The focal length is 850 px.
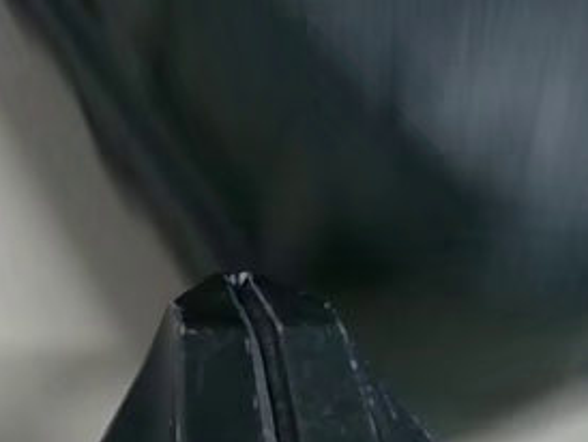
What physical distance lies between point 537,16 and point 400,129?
2.4cm

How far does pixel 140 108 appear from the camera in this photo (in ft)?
0.374

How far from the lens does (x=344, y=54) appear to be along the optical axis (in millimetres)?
94

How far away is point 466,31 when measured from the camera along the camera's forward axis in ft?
0.322

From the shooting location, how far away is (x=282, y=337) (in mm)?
76

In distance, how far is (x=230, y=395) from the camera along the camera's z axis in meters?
0.068

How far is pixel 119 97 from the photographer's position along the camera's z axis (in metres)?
0.117

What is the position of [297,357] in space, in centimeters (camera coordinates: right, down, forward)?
(0.0, 1.2, 7.4)

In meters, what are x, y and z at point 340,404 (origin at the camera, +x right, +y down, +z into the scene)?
(0.004, 0.015, 0.070)

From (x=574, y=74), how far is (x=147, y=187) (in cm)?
5.6

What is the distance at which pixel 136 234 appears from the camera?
11.6 cm

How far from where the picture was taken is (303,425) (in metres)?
0.067

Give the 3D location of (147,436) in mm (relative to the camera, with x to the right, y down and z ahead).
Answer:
(-12, 17, 66)

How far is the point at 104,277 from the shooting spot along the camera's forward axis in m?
0.112

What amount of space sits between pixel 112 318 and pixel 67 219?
17mm
